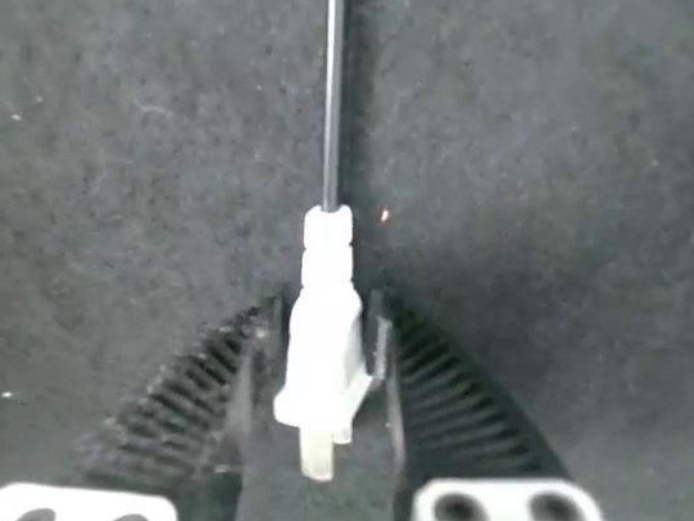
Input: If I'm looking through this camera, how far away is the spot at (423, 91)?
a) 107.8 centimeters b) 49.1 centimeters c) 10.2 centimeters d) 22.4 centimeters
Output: c
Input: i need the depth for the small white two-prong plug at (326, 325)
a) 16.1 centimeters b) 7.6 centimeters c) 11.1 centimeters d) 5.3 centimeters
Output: c
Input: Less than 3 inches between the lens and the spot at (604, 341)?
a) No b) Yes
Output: a
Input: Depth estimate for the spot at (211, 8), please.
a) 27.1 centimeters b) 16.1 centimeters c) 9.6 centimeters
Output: c
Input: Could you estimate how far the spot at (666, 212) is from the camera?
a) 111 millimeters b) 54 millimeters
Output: a
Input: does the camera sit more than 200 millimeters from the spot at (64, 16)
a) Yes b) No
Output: b
